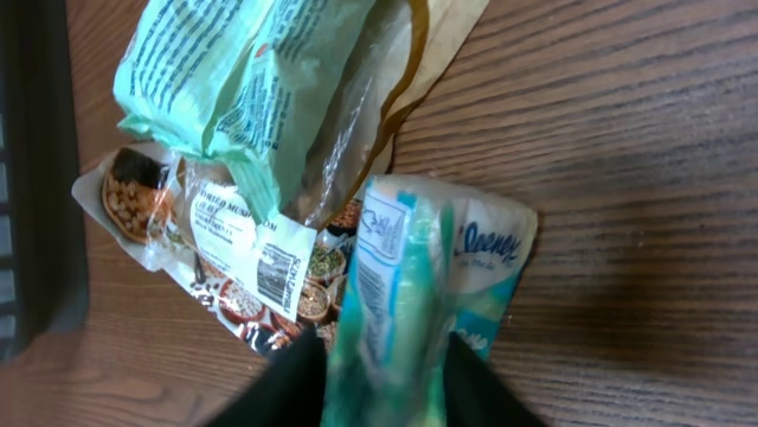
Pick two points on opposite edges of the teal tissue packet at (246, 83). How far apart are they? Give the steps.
Real size ≈ 6.1 cm
Edge pixels: (133, 37), (324, 115)
Apparent size = √((324 − 133)² + (115 − 37)²) = 206 px
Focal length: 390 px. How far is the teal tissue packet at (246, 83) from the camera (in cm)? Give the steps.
Depth = focal length × real size / apparent size = 390 × 6.1 / 206 = 11.5 cm
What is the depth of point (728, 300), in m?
0.09
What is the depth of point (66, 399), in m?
0.34
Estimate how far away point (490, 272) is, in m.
0.09
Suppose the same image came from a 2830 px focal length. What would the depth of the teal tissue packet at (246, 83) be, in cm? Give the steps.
Depth = focal length × real size / apparent size = 2830 × 6.1 / 206 = 83.8 cm
